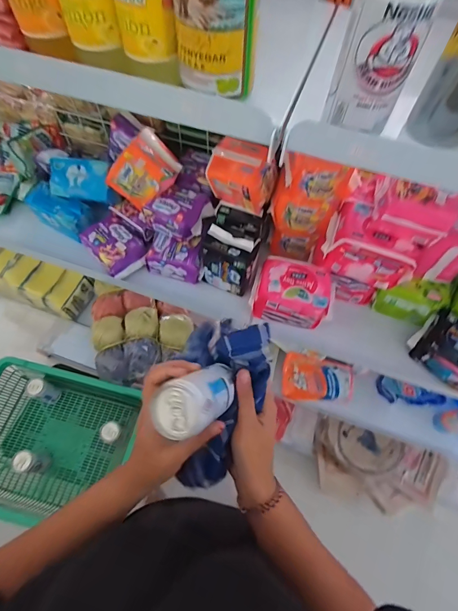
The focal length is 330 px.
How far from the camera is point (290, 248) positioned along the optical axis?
69.2 cm

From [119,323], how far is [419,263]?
699mm

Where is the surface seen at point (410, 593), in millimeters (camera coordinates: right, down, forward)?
(606, 963, 1097)

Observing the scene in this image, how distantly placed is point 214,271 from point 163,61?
1.215ft

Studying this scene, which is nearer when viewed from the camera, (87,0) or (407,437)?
(87,0)

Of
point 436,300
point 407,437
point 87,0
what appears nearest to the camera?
point 87,0

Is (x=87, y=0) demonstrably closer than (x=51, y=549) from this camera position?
Yes

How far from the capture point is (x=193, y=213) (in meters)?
0.608

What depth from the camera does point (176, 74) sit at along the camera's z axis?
0.285 meters

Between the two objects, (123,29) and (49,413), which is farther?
(49,413)

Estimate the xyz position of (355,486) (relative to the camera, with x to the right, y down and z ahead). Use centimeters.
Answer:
(45.6, 65.3, 118.6)

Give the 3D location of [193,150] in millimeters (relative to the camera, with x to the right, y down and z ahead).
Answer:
(-73, -319, 676)

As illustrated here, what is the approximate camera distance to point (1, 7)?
287mm

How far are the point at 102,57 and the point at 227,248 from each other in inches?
12.39

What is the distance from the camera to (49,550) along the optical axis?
32.4 centimetres

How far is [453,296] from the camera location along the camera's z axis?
0.597m

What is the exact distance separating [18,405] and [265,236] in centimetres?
83.2

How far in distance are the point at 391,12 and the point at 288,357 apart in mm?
834

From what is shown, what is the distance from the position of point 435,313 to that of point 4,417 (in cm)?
107.6

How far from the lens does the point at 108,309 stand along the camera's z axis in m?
0.885

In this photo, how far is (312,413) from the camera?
1.268 metres

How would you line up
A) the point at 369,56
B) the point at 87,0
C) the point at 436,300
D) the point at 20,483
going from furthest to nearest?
the point at 20,483, the point at 436,300, the point at 87,0, the point at 369,56

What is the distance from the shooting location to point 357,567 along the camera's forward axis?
1.171m
